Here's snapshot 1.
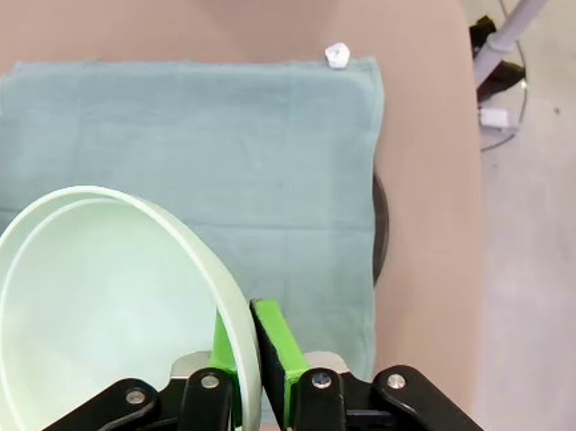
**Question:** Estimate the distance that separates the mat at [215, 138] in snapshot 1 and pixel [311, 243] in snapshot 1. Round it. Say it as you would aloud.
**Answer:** five inches

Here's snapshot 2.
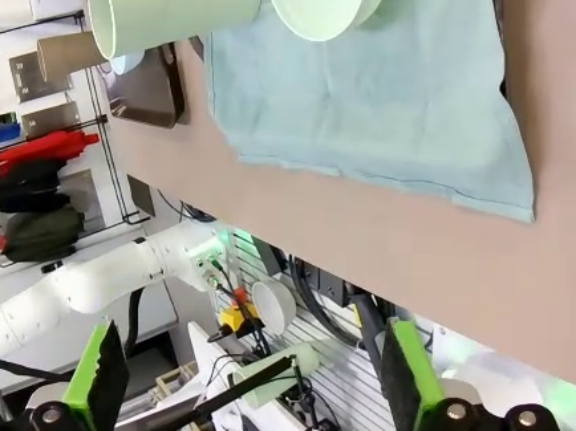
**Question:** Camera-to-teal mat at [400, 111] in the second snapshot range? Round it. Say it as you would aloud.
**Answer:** fourteen inches

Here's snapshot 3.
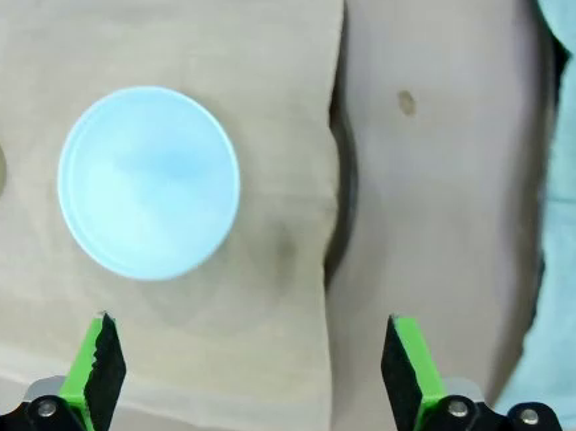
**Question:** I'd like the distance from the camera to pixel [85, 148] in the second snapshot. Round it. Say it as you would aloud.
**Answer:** one hundred sixty-four inches

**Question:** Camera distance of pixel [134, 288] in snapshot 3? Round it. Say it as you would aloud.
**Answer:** thirteen inches

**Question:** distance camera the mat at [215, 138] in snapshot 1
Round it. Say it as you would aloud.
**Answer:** eighteen inches

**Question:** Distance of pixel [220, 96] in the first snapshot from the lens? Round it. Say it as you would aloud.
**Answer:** eighteen inches

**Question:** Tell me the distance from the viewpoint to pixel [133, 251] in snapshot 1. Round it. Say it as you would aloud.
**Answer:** six inches

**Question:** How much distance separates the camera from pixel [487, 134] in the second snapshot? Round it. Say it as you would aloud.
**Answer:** eleven inches

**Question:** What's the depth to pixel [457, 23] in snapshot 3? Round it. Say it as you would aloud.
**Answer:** twelve inches

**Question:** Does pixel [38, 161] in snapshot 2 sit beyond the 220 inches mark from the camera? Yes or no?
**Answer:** no

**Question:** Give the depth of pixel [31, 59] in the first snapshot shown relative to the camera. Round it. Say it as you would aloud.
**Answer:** nineteen inches

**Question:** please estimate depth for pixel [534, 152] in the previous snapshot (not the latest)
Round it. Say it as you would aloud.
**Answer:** eleven inches

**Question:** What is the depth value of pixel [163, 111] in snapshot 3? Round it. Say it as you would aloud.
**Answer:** ten inches

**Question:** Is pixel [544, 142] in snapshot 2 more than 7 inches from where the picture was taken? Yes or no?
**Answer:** yes

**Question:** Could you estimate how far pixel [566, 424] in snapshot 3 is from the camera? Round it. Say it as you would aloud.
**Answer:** thirteen inches

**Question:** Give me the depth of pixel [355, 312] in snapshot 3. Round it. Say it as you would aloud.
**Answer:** thirteen inches

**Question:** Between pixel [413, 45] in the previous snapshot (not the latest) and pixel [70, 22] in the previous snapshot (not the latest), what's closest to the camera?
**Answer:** pixel [413, 45] in the previous snapshot (not the latest)

